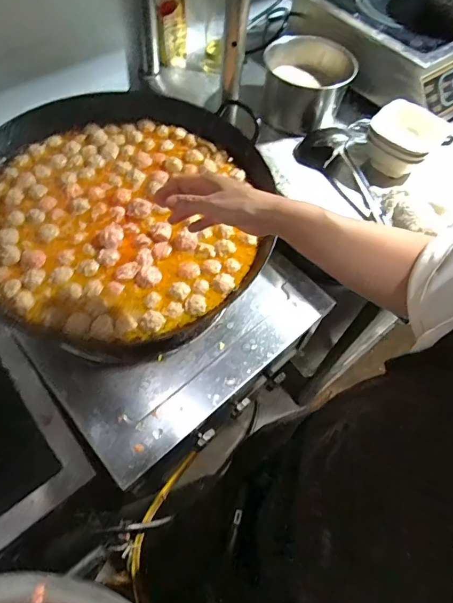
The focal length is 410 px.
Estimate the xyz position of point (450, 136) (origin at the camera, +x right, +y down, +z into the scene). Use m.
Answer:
(0.441, -0.327, 0.816)

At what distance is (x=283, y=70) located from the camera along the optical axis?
0.82m

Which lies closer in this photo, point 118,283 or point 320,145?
point 118,283

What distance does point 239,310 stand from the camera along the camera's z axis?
2.427 feet

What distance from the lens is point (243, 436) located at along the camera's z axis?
1270mm

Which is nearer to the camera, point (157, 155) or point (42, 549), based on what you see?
point (157, 155)

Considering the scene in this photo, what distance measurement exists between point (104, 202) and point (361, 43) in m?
0.57

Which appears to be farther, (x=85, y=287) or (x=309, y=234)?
(x=85, y=287)

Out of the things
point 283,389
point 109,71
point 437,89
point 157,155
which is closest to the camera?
point 157,155

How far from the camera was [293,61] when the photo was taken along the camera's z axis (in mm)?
811

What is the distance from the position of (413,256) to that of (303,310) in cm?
37.2

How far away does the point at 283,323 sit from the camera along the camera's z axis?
2.412 feet

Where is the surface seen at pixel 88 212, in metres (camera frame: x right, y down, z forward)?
(-0.213, -0.137, 0.627)

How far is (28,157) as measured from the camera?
0.67 m

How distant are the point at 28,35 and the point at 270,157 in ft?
1.75

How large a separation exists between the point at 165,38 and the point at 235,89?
29.6 cm

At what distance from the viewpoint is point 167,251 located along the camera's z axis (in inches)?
23.81

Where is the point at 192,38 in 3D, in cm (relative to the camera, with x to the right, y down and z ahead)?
(-8.1, -62.9, 96.1)

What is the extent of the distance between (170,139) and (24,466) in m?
0.69

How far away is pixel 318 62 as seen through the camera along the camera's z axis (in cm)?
80.6

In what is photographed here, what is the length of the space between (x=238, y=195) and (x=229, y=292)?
0.610 ft

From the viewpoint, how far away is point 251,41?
42.86 inches

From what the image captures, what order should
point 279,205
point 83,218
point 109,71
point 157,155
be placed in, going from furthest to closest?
point 109,71 → point 157,155 → point 83,218 → point 279,205
